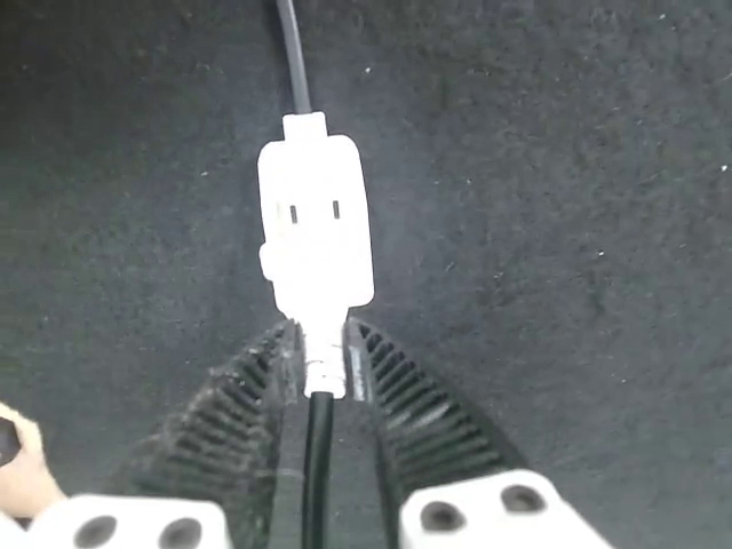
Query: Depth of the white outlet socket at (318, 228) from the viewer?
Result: 13.7 centimetres
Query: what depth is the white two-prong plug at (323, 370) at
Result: 12.2 centimetres
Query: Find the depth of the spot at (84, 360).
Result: 17.4 centimetres
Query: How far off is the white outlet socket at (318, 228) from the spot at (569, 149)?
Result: 8.2 centimetres
